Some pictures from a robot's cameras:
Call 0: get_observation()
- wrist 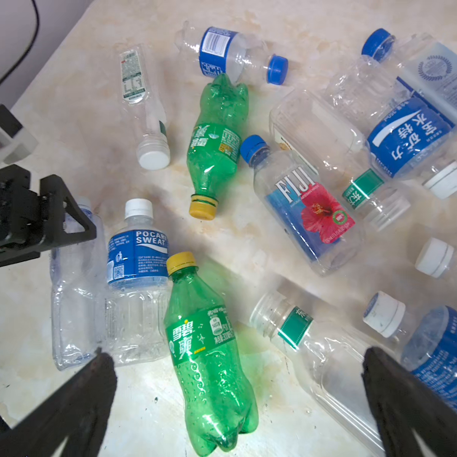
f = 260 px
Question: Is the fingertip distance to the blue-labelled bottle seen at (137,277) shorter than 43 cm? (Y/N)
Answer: Y.

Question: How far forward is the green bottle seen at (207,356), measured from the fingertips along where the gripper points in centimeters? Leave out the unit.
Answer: 8.3

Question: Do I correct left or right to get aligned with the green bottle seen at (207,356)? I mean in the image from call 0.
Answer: left

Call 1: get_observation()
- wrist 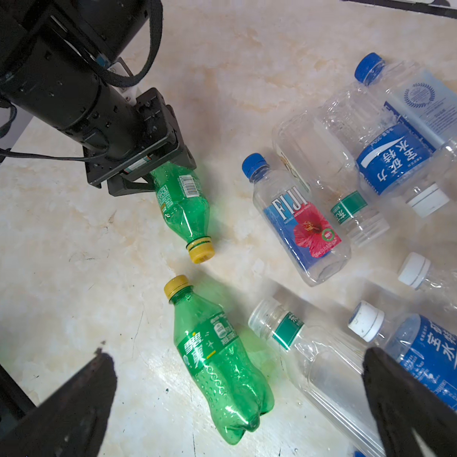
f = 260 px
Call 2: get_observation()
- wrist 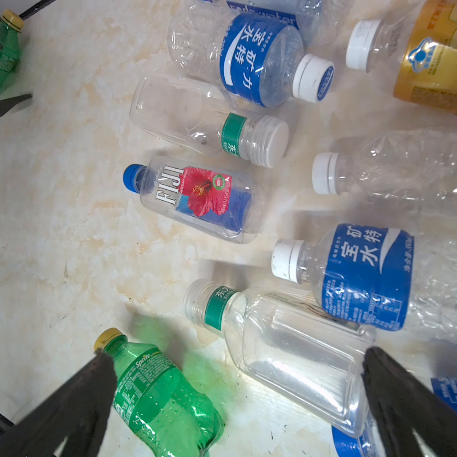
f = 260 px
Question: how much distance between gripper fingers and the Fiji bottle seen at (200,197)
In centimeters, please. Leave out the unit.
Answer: 15.5

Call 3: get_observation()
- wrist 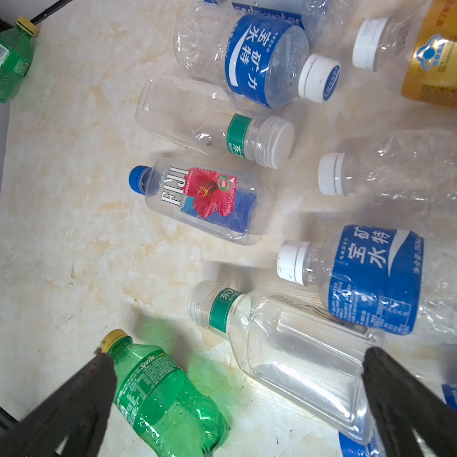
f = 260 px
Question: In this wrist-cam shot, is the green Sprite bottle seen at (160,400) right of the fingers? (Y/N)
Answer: N.

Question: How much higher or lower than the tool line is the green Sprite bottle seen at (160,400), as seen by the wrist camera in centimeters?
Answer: down: 15.7

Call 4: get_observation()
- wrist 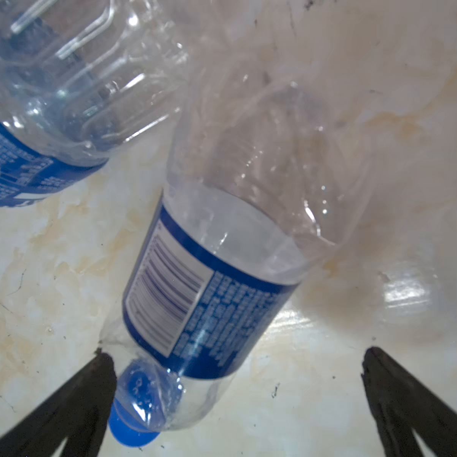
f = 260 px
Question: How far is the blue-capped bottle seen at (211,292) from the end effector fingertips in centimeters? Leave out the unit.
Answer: 3.7

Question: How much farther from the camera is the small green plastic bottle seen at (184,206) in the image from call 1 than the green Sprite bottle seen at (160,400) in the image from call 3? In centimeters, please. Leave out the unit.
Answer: 7.1

